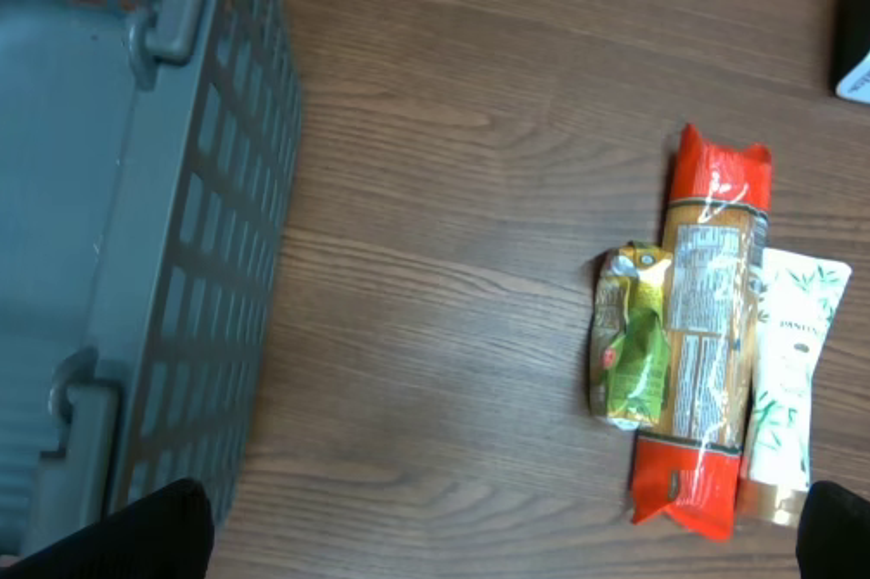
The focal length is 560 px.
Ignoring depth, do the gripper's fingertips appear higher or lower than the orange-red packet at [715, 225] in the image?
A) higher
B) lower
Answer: B
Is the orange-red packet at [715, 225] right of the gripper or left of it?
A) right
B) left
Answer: A
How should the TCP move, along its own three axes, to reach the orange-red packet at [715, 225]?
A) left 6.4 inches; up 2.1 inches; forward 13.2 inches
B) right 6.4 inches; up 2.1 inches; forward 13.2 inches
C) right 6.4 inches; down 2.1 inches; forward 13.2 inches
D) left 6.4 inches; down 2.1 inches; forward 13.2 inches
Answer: C
